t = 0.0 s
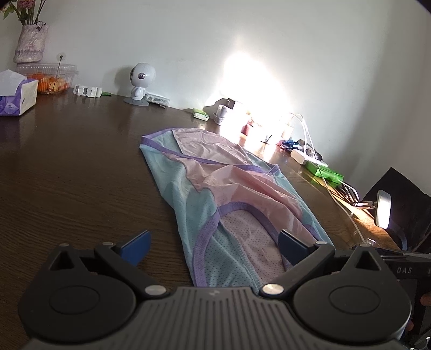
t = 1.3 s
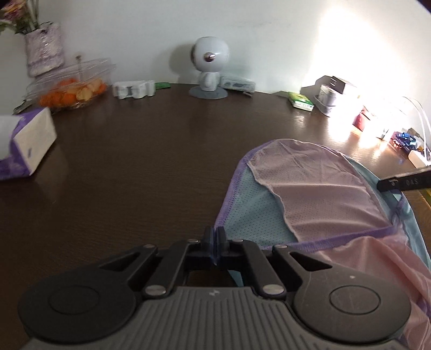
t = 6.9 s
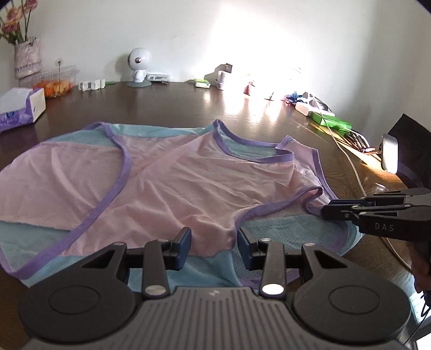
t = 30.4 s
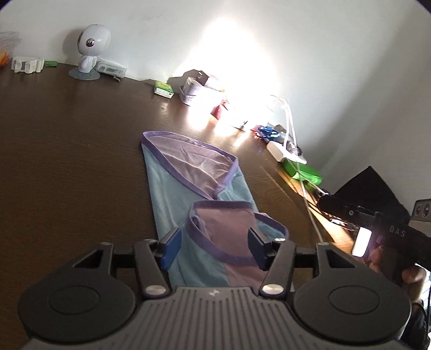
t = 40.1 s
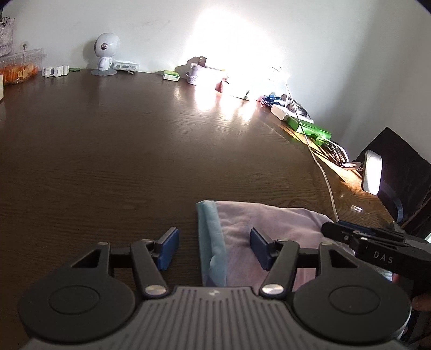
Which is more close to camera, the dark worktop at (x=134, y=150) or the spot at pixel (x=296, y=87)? The dark worktop at (x=134, y=150) is the nearer one.
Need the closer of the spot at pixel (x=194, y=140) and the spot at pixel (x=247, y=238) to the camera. The spot at pixel (x=247, y=238) sits closer.
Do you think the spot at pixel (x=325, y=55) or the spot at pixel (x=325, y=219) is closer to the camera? The spot at pixel (x=325, y=219) is the nearer one.
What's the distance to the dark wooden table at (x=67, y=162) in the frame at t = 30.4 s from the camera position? Maybe 7.5 inches.
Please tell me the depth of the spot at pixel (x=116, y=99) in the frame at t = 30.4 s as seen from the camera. Looks like 13.5 inches.
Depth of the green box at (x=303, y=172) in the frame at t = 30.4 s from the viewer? Roughly 20.6 inches from the viewpoint.
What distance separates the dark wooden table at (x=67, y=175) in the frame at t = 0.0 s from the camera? Approximately 7.4 inches.
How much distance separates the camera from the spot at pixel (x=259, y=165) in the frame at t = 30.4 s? Estimated at 17.7 inches.
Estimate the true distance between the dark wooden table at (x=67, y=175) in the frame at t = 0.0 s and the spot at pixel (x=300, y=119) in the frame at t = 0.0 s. It comes to 31.3 inches.
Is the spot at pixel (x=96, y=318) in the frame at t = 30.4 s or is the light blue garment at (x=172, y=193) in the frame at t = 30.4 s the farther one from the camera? The farther one is the light blue garment at (x=172, y=193) in the frame at t = 30.4 s.
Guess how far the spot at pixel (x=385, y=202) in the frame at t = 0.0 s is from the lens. I'd say 13.8 inches.
